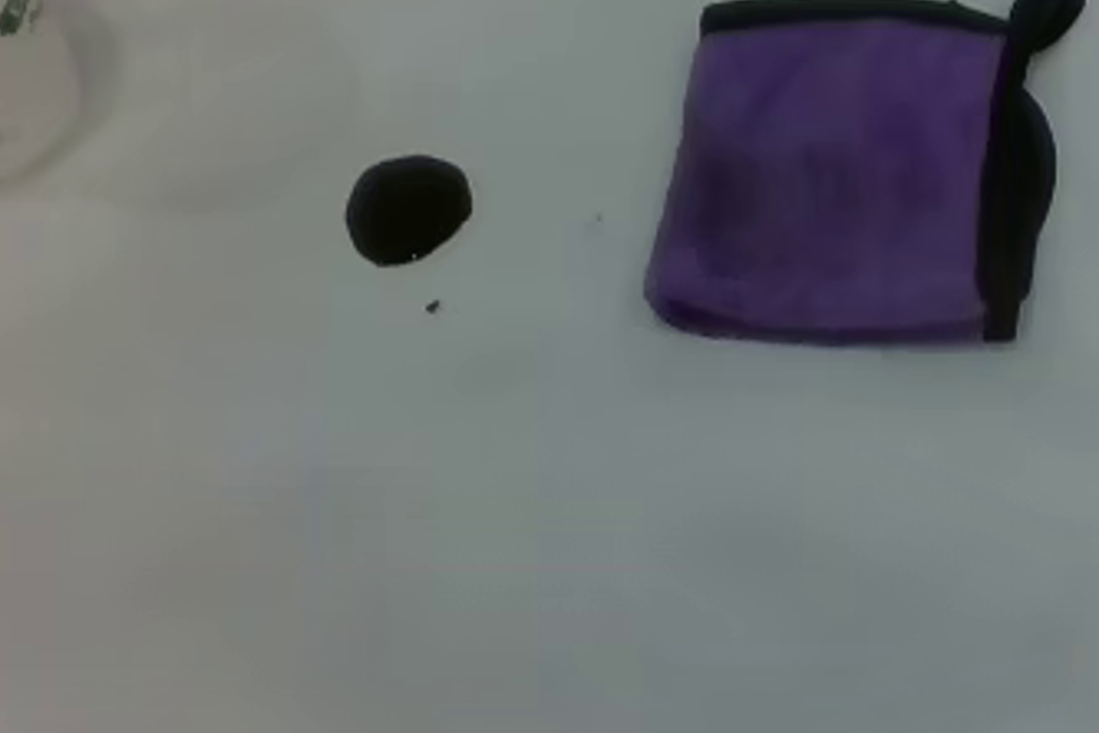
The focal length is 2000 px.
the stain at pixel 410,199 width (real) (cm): 4
